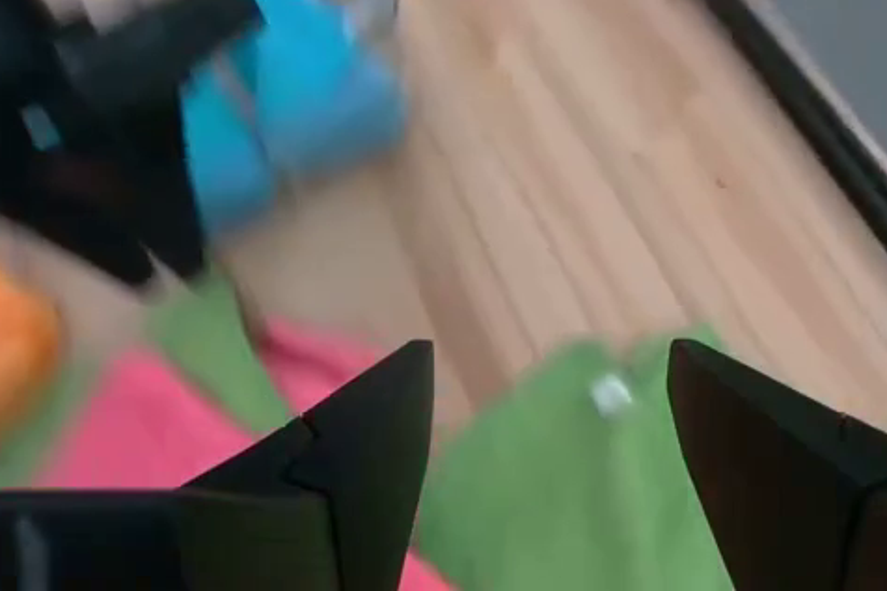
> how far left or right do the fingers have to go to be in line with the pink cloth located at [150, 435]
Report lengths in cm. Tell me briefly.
Something like 19.5 centimeters to the left.
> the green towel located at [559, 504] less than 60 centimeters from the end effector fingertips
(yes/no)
yes
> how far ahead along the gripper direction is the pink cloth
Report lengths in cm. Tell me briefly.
Approximately 16.3 centimeters.
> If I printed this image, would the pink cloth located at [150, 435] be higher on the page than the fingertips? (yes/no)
No.
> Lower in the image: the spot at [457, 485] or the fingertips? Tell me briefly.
In the image, the spot at [457, 485] appears lower than the fingertips.
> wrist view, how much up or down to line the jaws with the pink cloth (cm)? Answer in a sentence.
That's 13.9 centimeters down, gripper frame.
